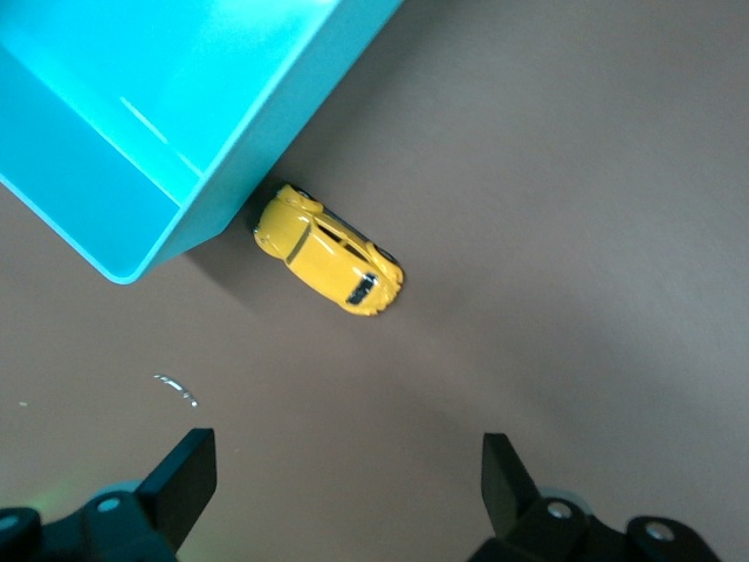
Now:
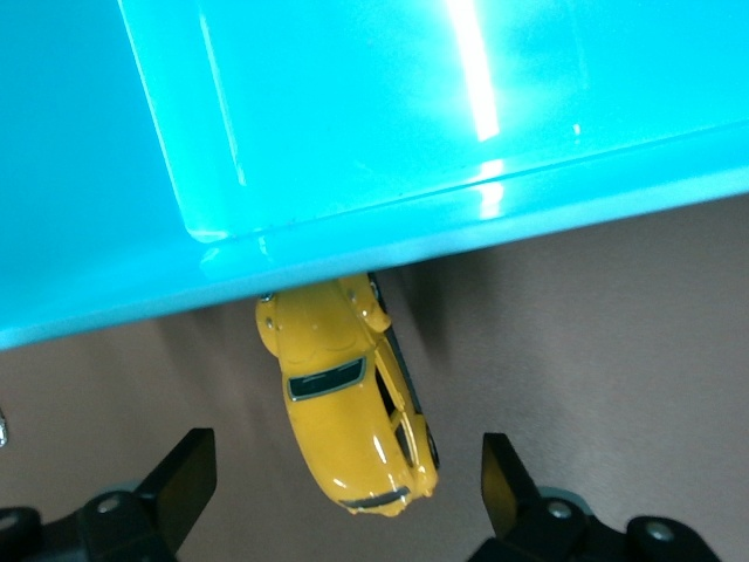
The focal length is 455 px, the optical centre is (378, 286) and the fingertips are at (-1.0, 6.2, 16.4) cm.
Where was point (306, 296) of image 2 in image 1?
[272, 216]
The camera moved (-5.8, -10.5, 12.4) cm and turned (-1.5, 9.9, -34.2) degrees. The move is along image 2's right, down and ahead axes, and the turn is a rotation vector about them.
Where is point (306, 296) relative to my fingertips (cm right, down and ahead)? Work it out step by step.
In image 1: (272, 216)
Lens distortion: small
Corrected for the turn = (272, 216) rotated by (1.5, -9.9, 34.2) degrees = (255, 127)
Disparity in y = 127 - 296 = -169 px
Pixels from centre = 127 - 286 = -159 px
Depth = (focal length × move down - pixels from centre × move ahead) / disparity = (455 × (-10.5) - (-159) × 12.4) / (-169) = (-4777.5 - (-1971.6)) / (-169) = -2805.9 / (-169) = 16.6 cm
Right of the camera = (x - centre x) × depth / focal length = (306 - 378) × 16.6 / 455 = -2.6 cm
Down from the camera = (y - centre y) × depth / focal length = (296 - 286) × 16.6 / 455 = 0.4 cm
From the fingertips = (right, down, depth) - fingertips = (-2.6, 0.4, 16.6) - (-1.0, 6.2, 16.4) = (-1.6, -5.8, 0.2) cm
If I closed now, would that point be between the fingertips? no
